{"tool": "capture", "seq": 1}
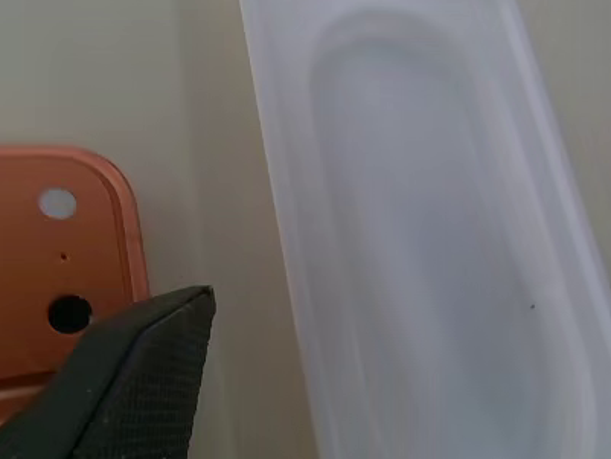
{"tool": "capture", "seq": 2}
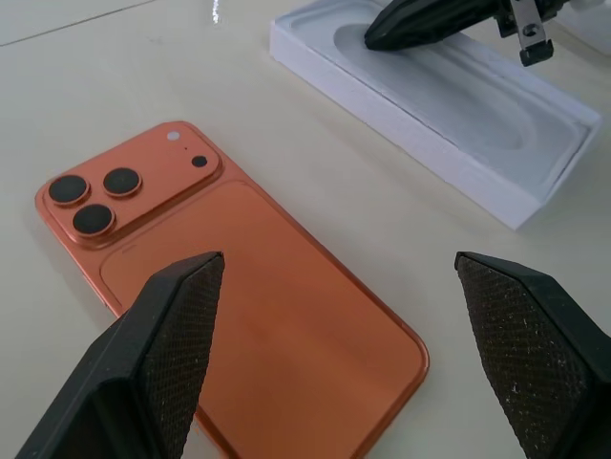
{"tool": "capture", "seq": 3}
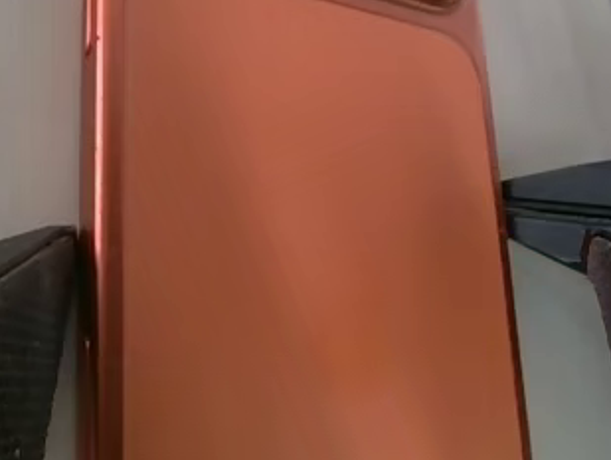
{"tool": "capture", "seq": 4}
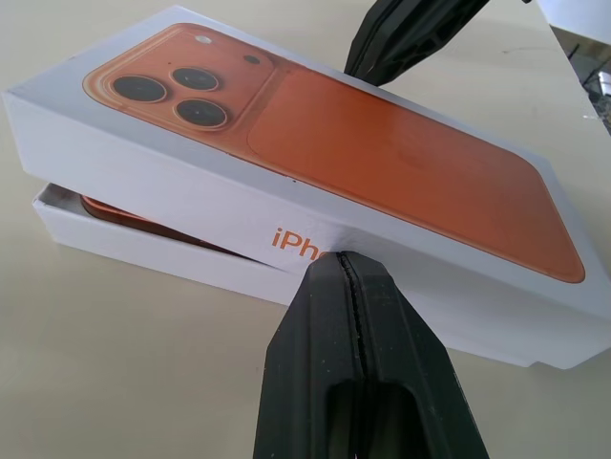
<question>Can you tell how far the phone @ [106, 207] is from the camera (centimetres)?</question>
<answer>11.7 cm</answer>
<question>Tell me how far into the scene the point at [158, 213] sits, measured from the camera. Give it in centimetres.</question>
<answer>10.5 cm</answer>
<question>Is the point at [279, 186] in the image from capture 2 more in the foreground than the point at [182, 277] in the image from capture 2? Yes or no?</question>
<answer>no</answer>
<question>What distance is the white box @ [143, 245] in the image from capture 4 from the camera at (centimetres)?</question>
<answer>12.1 cm</answer>
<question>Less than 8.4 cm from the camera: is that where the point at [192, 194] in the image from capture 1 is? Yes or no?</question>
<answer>no</answer>
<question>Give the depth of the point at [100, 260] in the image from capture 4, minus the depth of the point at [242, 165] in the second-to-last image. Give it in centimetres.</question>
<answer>2.5 cm</answer>
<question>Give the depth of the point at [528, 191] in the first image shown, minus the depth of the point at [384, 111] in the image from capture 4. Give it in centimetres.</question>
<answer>2.8 cm</answer>
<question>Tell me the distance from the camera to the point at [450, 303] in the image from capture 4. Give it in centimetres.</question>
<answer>10.8 cm</answer>
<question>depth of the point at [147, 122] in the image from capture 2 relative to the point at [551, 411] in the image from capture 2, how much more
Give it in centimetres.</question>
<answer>13.4 cm</answer>
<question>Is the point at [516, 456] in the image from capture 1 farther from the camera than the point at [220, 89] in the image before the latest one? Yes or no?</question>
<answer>yes</answer>
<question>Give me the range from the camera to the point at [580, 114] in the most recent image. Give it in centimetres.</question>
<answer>27.9 cm</answer>
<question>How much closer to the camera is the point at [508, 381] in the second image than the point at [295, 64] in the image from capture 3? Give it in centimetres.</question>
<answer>3.6 cm</answer>
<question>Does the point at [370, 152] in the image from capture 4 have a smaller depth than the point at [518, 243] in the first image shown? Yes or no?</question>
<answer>yes</answer>
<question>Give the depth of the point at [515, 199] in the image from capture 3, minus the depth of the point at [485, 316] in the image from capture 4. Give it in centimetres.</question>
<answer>3.2 cm</answer>
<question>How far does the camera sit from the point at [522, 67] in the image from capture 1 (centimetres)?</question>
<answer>19.2 cm</answer>
